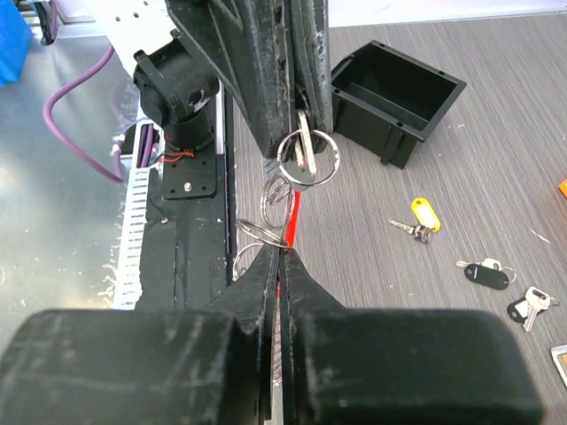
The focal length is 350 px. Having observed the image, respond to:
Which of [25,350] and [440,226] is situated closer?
[25,350]

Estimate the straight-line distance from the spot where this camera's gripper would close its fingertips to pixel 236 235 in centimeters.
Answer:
28.3

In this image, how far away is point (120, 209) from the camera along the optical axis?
17.35 inches

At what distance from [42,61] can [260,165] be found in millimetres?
425

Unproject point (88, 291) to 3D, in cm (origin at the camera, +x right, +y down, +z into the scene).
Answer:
(-22.4, 9.1, 39.1)

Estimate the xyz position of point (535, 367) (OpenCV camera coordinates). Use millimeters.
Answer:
(258, 160, 353)

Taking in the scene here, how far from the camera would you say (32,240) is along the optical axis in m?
0.421

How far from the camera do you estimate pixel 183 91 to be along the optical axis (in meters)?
0.369

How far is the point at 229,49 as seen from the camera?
11.7 cm

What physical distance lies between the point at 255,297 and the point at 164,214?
0.376m

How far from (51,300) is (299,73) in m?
0.415

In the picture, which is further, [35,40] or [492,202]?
[35,40]

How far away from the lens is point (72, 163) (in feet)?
1.554

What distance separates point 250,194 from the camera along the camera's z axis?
45.4 cm

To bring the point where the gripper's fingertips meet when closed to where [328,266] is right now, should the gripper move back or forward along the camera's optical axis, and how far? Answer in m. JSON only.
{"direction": "forward", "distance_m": 0.256}

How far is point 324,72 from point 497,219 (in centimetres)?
42.2

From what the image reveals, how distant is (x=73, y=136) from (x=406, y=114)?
0.487 m

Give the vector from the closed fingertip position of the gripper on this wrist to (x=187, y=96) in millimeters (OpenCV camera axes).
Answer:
(-103, -143, 225)

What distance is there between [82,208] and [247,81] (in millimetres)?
417

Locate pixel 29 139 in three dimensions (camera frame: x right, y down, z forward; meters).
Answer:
(-0.367, -0.104, 0.493)

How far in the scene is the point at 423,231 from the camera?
42.2 centimetres

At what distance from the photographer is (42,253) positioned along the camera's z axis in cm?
41.3

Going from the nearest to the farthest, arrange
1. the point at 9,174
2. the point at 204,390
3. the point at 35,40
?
the point at 204,390, the point at 9,174, the point at 35,40

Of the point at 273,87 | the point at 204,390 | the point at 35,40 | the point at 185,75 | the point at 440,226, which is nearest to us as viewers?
the point at 204,390

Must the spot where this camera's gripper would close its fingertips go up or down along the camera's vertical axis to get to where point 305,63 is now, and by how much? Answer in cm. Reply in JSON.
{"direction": "up", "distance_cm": 6.0}

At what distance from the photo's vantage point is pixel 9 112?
517 millimetres

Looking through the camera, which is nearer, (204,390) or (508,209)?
(204,390)
